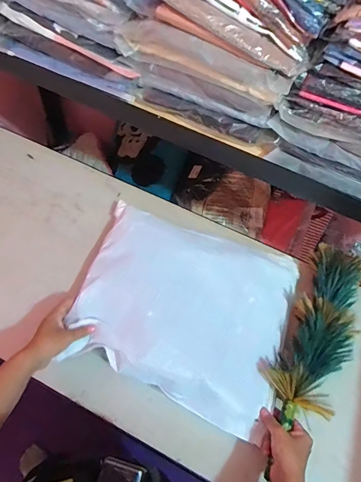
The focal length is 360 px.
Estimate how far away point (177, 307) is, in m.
0.626
